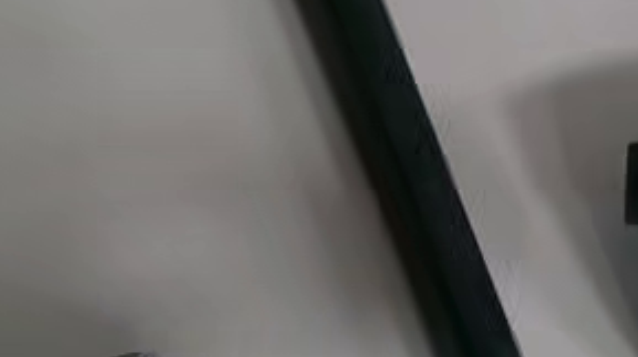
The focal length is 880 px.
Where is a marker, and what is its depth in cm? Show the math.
Location: (411, 217)
Edge pixels: (388, 232), (463, 203)
Apparent span = sqrt((463 - 388)^2 + (232 - 203)^2) = 80 px
Physical span ≈ 1.2 cm
Distance = focal length * physical span / apparent span = 880 * 1.2 / 80 = 13.2 cm
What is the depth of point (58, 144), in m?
0.108
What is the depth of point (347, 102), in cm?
12.7
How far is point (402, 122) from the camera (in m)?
0.127
